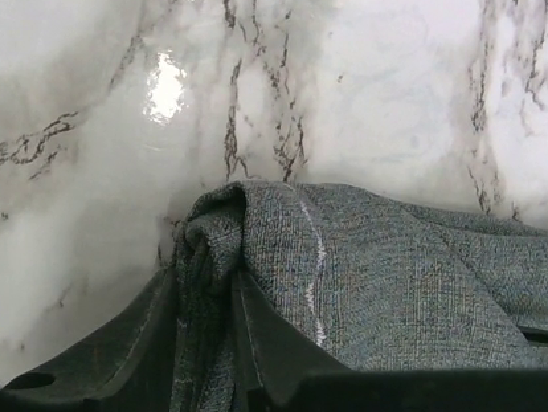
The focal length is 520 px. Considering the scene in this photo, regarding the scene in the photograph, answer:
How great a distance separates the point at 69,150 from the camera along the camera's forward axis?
0.468ft

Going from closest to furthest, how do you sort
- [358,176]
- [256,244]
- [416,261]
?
[256,244], [416,261], [358,176]

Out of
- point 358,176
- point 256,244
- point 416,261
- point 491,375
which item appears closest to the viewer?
point 491,375

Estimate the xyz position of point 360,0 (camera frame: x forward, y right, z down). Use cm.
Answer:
(17.3, 2.8, -6.7)

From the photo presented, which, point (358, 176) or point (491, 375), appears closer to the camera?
point (491, 375)

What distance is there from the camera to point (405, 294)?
0.16m

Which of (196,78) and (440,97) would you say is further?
(440,97)

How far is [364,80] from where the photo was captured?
17.7cm

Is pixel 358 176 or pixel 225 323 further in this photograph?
pixel 358 176

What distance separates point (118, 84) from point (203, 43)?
0.03m

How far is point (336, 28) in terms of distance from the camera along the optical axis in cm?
17.0

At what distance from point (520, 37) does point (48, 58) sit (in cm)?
16.7

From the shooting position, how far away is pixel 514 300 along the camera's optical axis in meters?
0.18

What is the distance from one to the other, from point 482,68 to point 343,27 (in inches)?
2.32

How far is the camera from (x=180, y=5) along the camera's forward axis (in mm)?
150

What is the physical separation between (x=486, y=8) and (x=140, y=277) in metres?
0.15

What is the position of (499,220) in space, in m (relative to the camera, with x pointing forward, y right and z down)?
(0.201, 0.083, 0.005)

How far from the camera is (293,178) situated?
0.564 feet

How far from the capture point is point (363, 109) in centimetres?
17.9

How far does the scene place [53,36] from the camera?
13.7 centimetres

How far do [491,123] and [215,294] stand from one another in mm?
126

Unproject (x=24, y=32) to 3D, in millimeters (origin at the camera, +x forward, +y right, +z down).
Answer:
(134, -67, -47)
